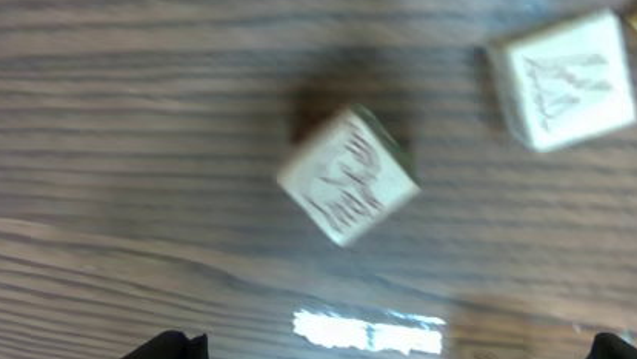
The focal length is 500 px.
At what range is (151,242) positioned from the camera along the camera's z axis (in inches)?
7.60

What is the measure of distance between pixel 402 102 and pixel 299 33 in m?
0.041

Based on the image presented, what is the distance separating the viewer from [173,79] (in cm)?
17.5

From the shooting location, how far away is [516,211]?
0.568 ft

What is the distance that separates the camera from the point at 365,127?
0.459 feet

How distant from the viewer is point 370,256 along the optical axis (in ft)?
0.606

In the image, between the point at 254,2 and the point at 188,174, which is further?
the point at 188,174

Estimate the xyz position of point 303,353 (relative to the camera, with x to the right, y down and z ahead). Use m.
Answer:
(-0.005, 0.069, 0.200)

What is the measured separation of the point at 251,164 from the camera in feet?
0.590

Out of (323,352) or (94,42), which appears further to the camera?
(323,352)

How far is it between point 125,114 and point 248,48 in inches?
1.94

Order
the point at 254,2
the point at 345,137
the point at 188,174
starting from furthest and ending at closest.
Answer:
1. the point at 188,174
2. the point at 254,2
3. the point at 345,137

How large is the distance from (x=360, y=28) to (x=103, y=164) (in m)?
0.102

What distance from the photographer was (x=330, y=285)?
0.190 m

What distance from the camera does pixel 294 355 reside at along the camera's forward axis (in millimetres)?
201

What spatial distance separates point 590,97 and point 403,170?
5.5 cm

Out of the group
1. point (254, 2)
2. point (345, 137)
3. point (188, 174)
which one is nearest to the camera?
point (345, 137)

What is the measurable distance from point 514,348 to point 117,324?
0.514ft

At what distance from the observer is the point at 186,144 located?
0.592 ft

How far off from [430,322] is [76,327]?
0.140 m

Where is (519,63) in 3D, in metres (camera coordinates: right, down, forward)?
(0.054, -0.031, 0.130)

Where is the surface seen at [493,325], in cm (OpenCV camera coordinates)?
(6.8, 5.7, 18.7)
